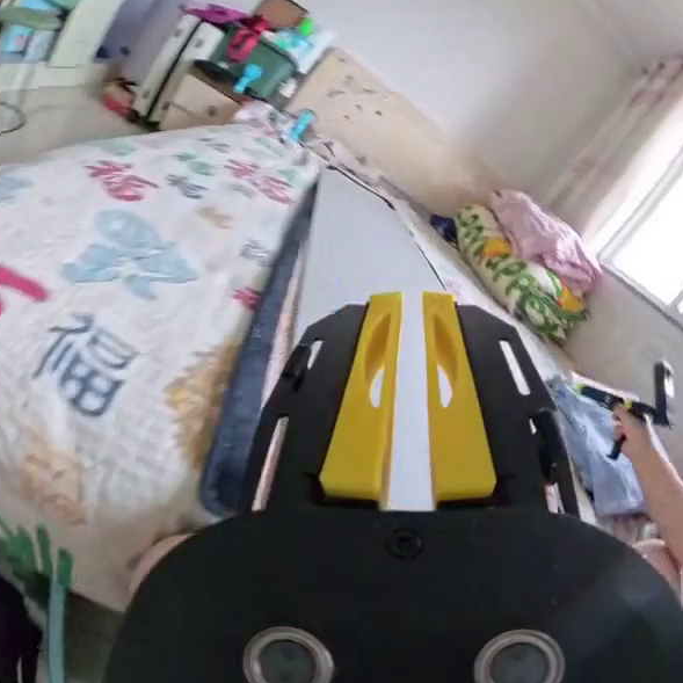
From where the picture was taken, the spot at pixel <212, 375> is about 0.54 meters away.
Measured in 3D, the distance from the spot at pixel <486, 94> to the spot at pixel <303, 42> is 2.30 meters.
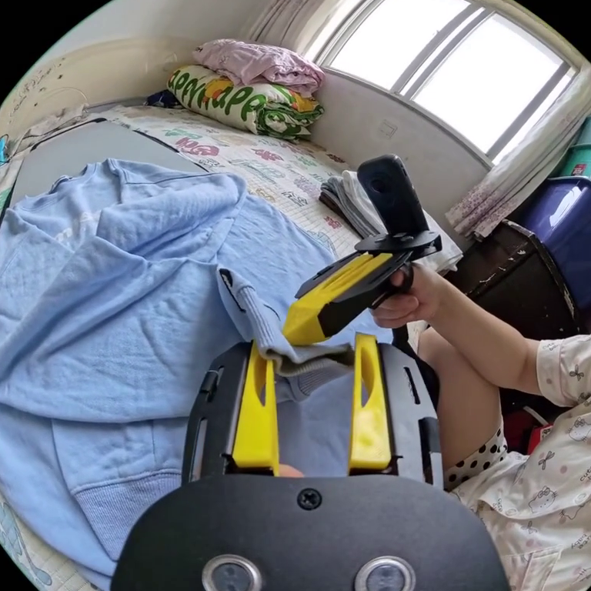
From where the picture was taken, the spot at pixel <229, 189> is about 0.60 meters away.
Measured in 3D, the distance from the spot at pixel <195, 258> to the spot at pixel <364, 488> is 0.48 meters.
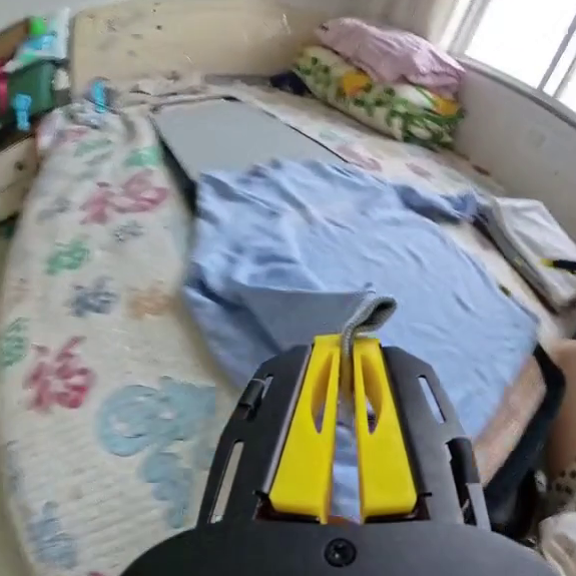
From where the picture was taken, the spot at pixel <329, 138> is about 1.73 meters away.
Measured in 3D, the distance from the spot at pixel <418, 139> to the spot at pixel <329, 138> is 1.12 meters.
